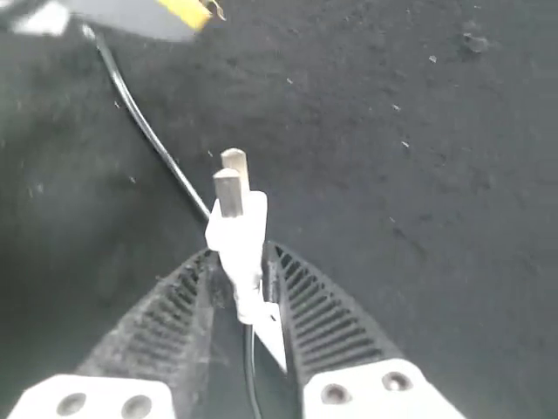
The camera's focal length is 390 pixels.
**Question:** Estimate the real-world distance between the white two-prong plug at (236, 219) and the point at (539, 111). I need it in centimeters.
**Answer:** That's roughly 24 cm.

**Question:** How far does the white two-prong plug at (236, 219) lie from the point of view of this shot, in centimeters?
**Answer:** The depth is 11 cm.

**Question:** Give me the difference in range between the point at (503, 202) and the point at (180, 282), the first being farther. I need it in centimeters.
**Answer:** 13 cm behind.

**Question:** Distance of the point at (418, 357) from the lens, in centimeters?
**Answer:** About 20 cm from the camera.

**Question:** How far off is the point at (99, 263) from whoever took this picture, in centimeters?
**Answer:** It's 18 cm away.

**Question:** Does the point at (539, 111) appear deeper in the image than the point at (345, 251)? Return a boolean.
**Answer:** True

